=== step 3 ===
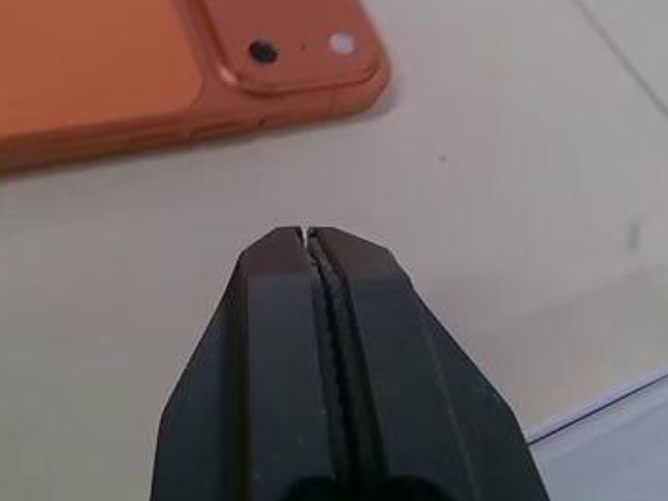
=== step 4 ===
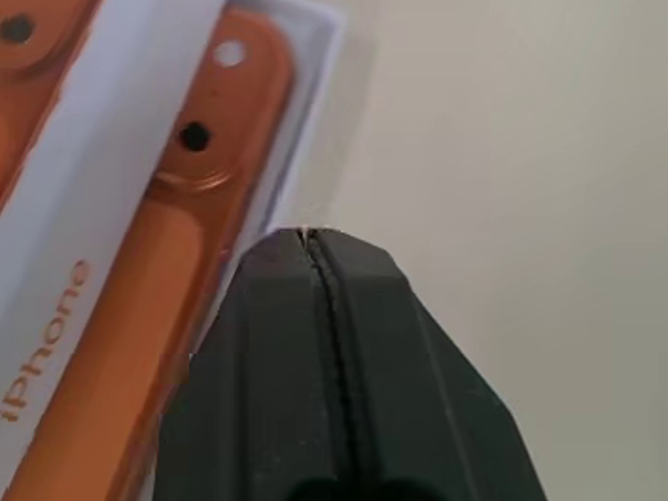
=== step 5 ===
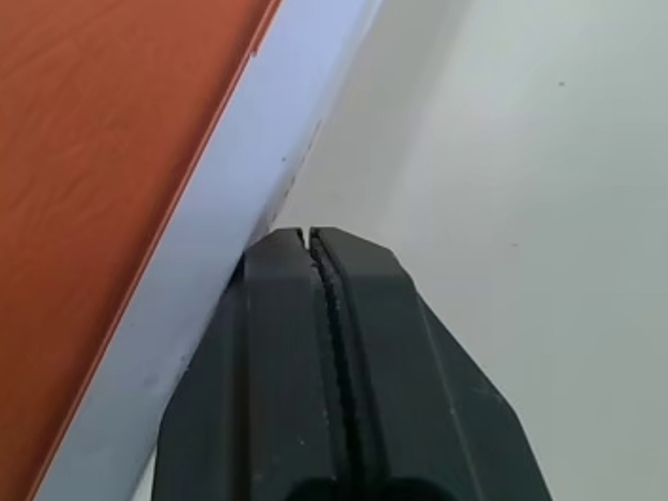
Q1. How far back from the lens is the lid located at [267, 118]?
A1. Its depth is about 9.2 cm.

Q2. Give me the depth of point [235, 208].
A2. Somewhere near 8.8 cm.

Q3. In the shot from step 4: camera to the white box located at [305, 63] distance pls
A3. About 14.6 cm.

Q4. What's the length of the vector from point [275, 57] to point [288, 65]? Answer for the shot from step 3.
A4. Estimated: 0.4 cm.

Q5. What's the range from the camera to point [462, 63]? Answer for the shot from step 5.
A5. That's 14.9 cm.

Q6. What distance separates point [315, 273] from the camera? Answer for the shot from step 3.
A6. Depth: 8.0 cm.

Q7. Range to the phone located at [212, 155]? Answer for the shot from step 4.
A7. About 13.5 cm from the camera.

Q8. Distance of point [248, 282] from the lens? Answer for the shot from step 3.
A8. That's 7.5 cm.

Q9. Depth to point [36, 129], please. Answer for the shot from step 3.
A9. I'd estimate 14.2 cm.

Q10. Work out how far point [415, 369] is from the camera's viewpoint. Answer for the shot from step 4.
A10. Around 6.8 cm.

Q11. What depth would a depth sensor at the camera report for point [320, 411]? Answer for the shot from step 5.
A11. 6.4 cm from the camera.

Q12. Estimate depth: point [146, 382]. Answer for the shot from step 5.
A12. Maybe 8.3 cm.

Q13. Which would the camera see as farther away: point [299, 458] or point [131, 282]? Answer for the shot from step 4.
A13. Point [131, 282] is the farther one.

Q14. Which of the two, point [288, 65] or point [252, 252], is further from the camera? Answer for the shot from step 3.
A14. Point [288, 65] sits farther back.

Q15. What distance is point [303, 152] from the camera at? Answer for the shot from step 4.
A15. The depth is 14.2 cm.

